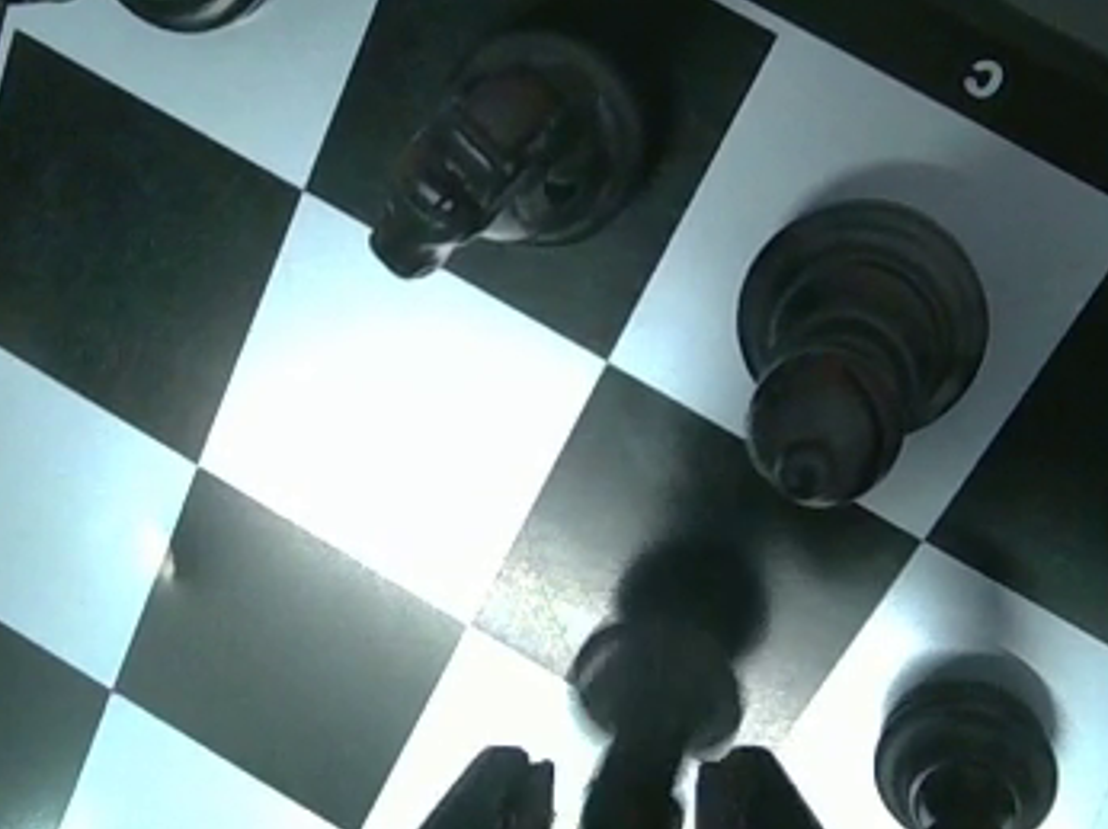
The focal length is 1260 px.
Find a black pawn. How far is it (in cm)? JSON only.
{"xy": [962, 756], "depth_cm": 10.7}
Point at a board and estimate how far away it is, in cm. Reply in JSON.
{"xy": [193, 526], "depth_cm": 12.8}
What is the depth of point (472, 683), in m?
0.125
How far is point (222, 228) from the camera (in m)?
0.116
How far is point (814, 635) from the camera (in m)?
0.114
